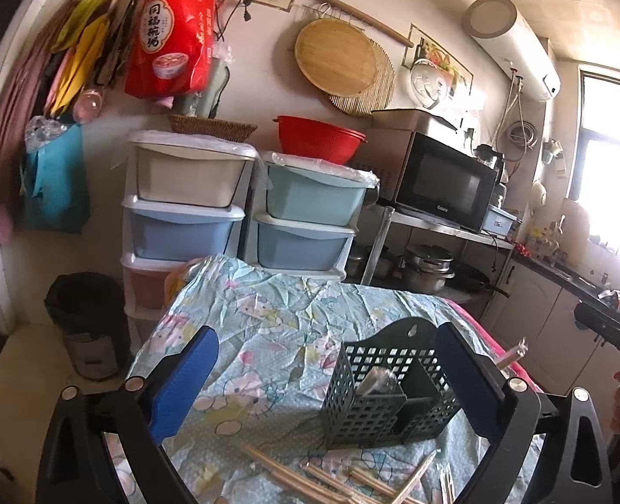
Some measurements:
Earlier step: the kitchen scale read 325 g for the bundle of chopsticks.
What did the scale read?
325 g
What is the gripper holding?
The gripper isn't holding anything; its jaws are open.
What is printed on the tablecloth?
The tablecloth has a cartoon character print.
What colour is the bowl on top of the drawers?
The bowl is red.
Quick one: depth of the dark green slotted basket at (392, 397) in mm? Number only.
235
